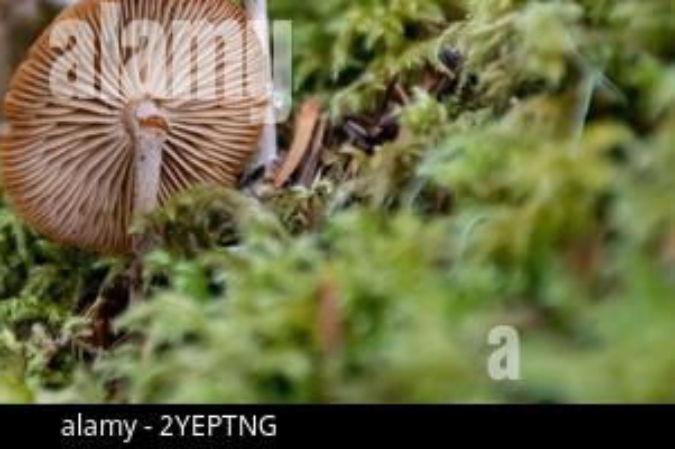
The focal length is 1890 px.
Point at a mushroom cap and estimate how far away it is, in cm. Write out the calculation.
Pixel: (106, 88)
Endpoints: (14, 203), (243, 14)
Span in the image = sqrt((243 - 14)**2 + (203 - 14)**2) = 297 px
True span ~ 2.8 cm
Distance from the camera = focal length * true span / span in the image = 1890 * 2.8 / 297 = 17.8 cm
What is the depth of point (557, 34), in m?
0.16
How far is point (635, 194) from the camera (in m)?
0.14
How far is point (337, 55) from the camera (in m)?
0.20
